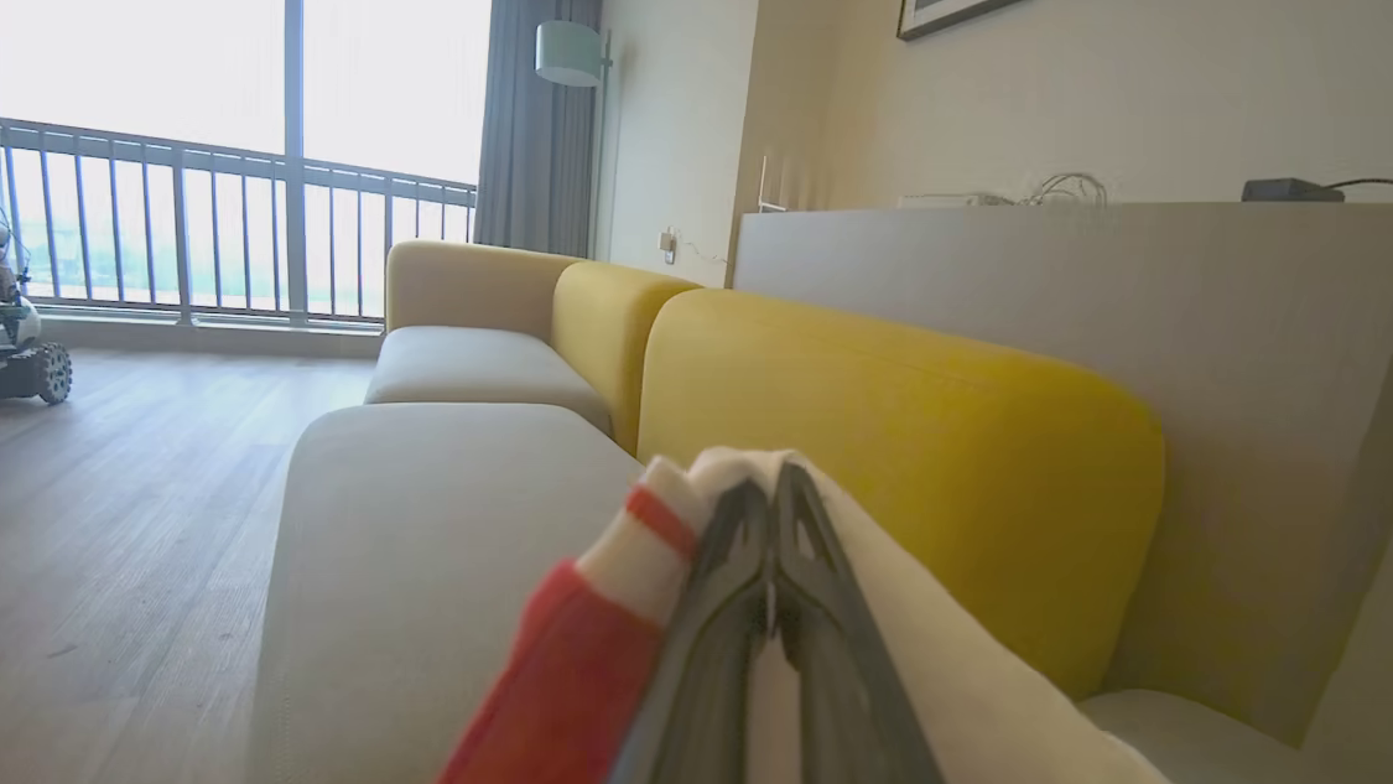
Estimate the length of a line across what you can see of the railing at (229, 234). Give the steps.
Actual span ≈ 69.4 cm
Edge pixels: (220, 313), (240, 150)
Apparent span = sqrt((240 - 220)^2 + (313 - 150)^2) = 164 px
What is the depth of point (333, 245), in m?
2.665
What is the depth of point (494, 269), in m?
2.168
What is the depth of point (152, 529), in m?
1.201
